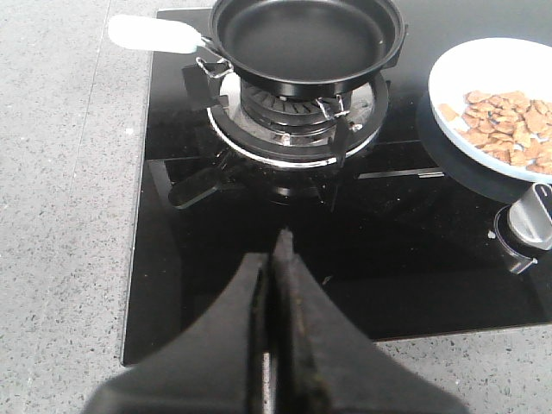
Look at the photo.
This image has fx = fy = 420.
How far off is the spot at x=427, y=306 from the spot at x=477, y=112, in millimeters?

Close to 205 mm.

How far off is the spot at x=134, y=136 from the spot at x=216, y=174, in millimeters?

Close to 95 mm.

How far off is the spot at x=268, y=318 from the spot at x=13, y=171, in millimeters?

Close to 365 mm.

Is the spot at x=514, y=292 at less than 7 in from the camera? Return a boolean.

false

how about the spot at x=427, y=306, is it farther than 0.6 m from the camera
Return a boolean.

false

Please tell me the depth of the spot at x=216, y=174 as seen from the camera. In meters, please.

About 0.378 m.

